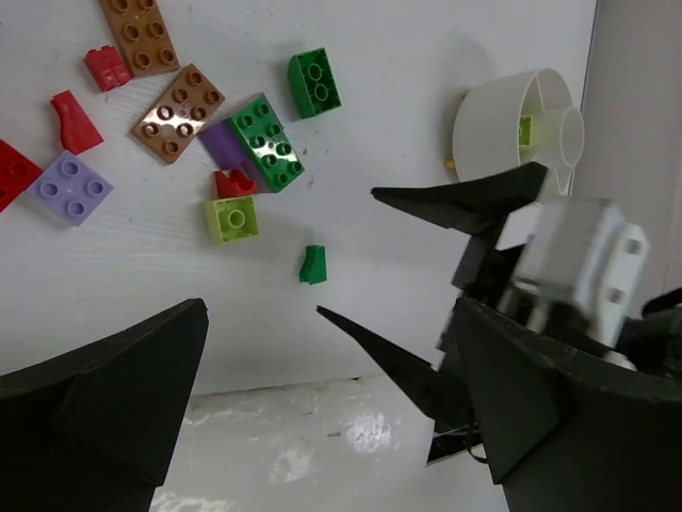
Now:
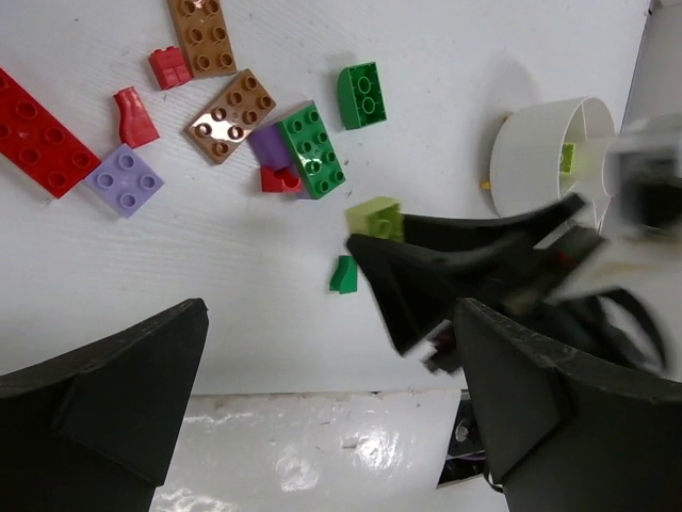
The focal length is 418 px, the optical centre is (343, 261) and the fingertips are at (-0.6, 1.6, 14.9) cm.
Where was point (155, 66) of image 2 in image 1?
[91, 67]
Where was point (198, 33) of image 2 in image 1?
[134, 30]
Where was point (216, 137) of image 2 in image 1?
[165, 136]
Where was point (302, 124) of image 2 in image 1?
[252, 118]
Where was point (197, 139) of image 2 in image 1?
[145, 139]
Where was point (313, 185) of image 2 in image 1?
[271, 178]
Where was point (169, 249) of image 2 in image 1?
[126, 254]
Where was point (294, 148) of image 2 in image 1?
[247, 143]
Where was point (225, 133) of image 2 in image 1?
[174, 132]
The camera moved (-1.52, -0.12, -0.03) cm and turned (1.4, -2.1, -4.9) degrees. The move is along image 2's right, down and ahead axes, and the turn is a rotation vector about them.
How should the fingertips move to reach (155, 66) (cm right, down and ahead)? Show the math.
Match in image 1: (91, 67)
Lens distortion: small
Without the rotation = (91, 67) rotated by (-1.4, 2.1, 4.9) degrees = (130, 64)
Parallax in x = 130 - 155 = -25 px
Pixels from centre = 130 - 343 = -213 px
Depth = (focal length · move right - pixels from centre · move ahead) / parallax = (418 · (-1.52) - (-213) · (-0.03)) / (-25) = (-635.36 - 6.39) / (-25) = -641.75 / (-25) = 25.7 cm
Right of the camera ≈ -11.7 cm
Down from the camera ≈ -12.1 cm
Offset = (right, down, depth) - fingertips = (-11.7, -12.1, 25.7) - (-0.6, 1.6, 14.9) = (-11.1, -13.7, 10.8) cm
Between the fingers? no
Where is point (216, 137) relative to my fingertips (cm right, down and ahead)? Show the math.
Match in image 1: (165, 136)
Lens distortion: small, but there's too little parallax to triangulate reliably
Depth by eye ≈ 28.1 cm
Right of the camera = (x - centre x) · depth / focal length = (216 - 343) · 28.1 / 418 = -8.5 cm
Down from the camera = (y - centre y) · depth / focal length = (137 - 261) · 28.1 / 418 = -8.3 cm
Offset = (right, down, depth) - fingertips = (-8.5, -8.3, 28.1) - (-0.6, 1.6, 14.9) = (-7.9, -9.9, 13.2) cm
Between the fingers? no
